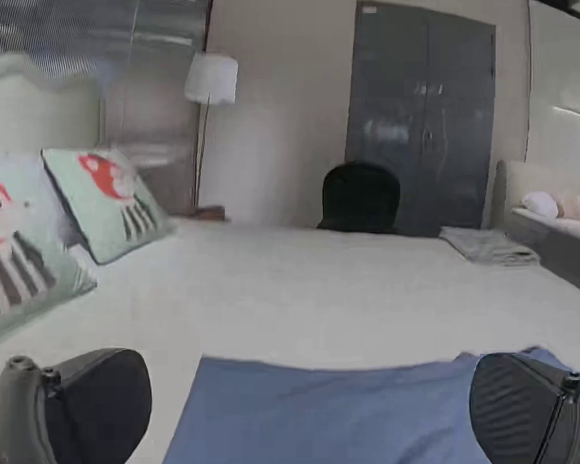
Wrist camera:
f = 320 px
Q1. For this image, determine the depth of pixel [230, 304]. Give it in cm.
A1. Approx. 68.5 cm

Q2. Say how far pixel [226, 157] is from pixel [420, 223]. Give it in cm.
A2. Approx. 190.8 cm

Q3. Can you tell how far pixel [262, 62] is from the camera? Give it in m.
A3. Approx. 2.587 m

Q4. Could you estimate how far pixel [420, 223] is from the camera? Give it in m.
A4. Approx. 2.875 m

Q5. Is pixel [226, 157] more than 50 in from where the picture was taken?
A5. Yes

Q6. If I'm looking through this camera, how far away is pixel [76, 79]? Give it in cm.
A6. Approx. 110.6 cm

